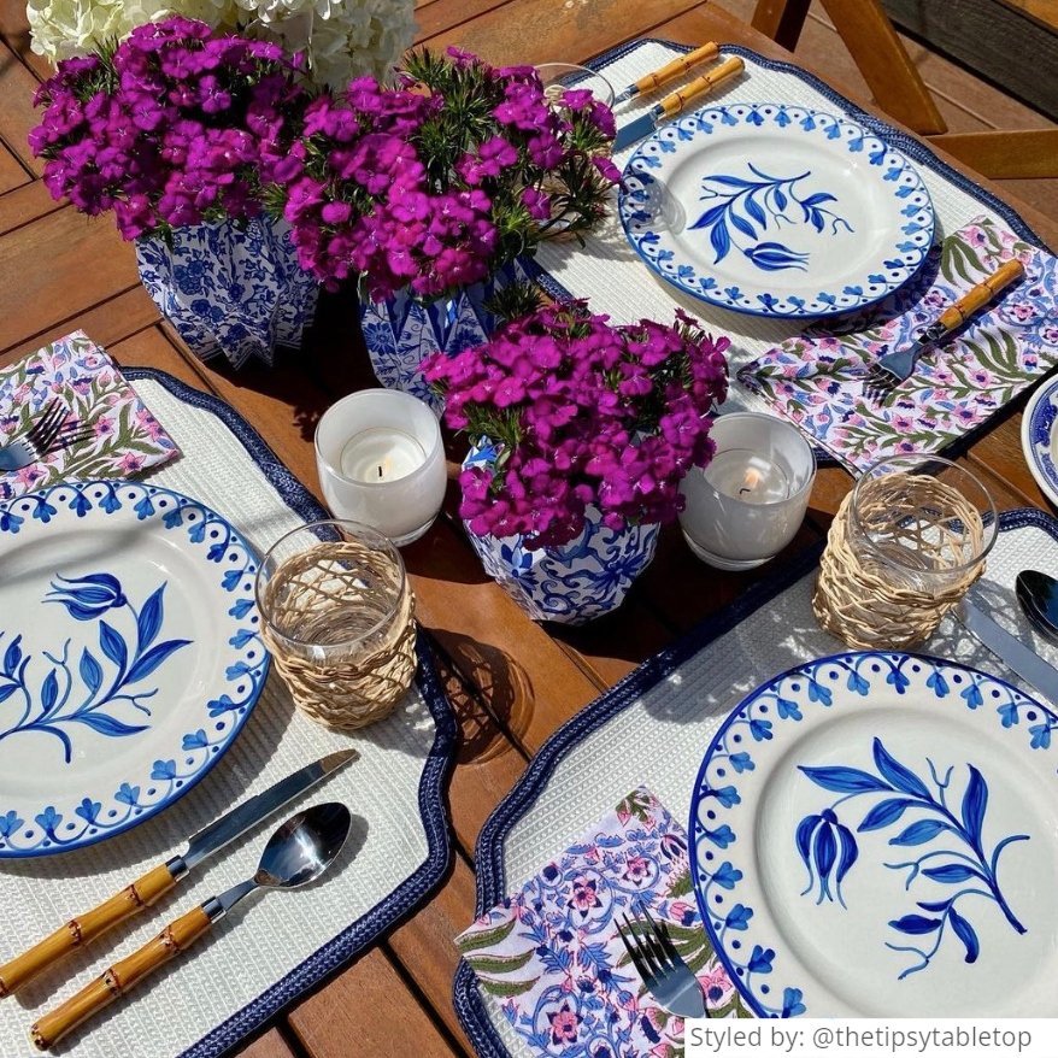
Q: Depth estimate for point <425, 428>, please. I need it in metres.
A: Roughly 1.029 metres
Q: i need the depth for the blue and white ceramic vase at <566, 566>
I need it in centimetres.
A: Roughly 94.5 centimetres
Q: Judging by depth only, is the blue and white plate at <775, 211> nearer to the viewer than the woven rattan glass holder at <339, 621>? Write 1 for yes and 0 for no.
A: 0
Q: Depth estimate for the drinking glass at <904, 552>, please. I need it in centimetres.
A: Roughly 100.9 centimetres
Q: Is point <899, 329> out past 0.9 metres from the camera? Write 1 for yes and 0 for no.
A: 1
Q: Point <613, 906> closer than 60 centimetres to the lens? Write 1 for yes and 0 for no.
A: 0
